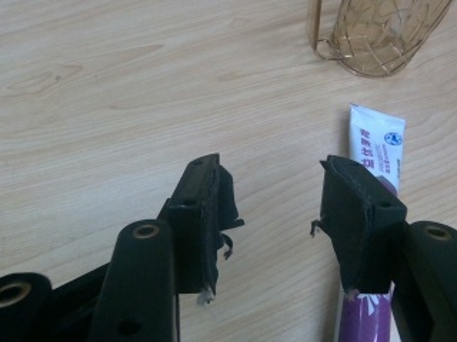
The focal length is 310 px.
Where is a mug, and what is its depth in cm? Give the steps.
Pixel: (376, 34)
Endpoints: (309, 38), (427, 38)
Apparent size = 427 - 309 = 118 px
True size ≈ 8.8 cm
Distance from the camera = focal length * true size / apparent size = 310 * 8.8 / 118 = 23.1 cm
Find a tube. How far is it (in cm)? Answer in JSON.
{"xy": [373, 161], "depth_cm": 21.0}
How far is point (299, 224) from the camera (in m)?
0.213
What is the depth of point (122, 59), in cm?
26.7
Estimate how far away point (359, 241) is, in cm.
7.9
